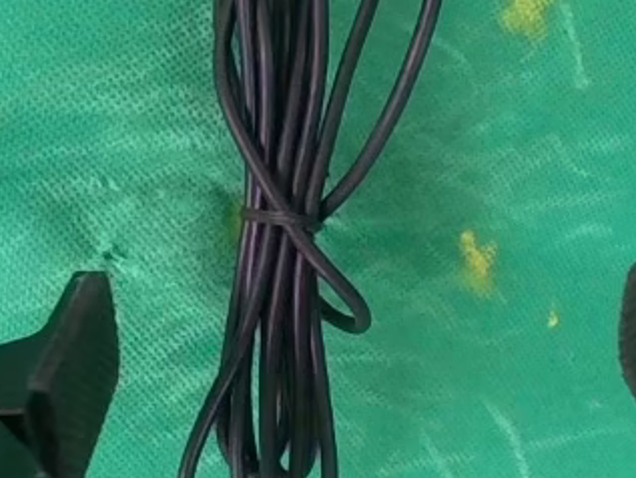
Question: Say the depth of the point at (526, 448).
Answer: Looks like 21.4 centimeters.

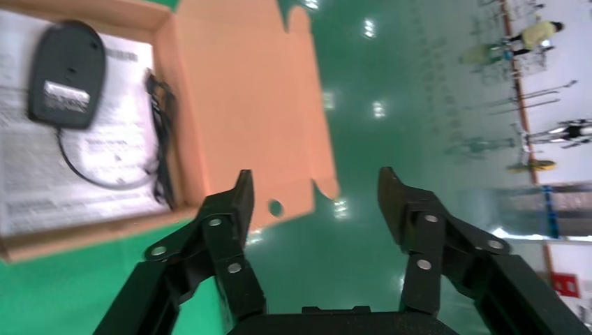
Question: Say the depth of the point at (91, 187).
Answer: Looks like 32.3 centimeters.

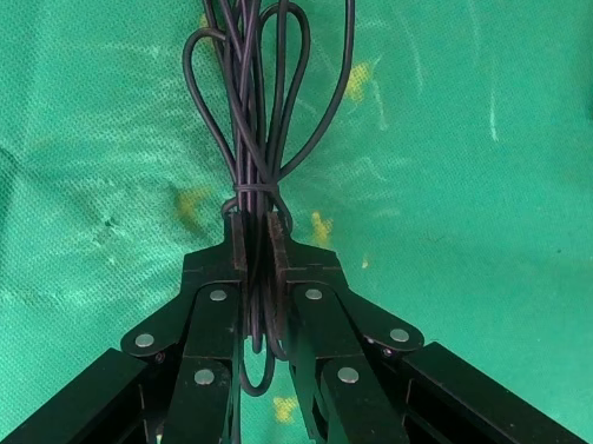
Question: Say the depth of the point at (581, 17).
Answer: Looks like 24.6 centimeters.

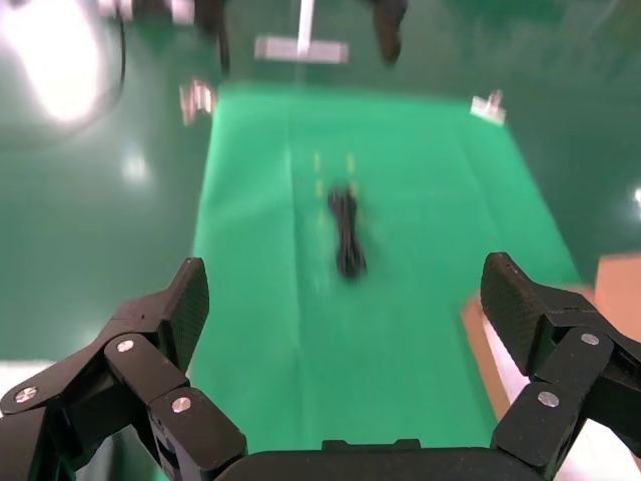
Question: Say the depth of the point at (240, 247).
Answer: Looks like 62.3 centimeters.

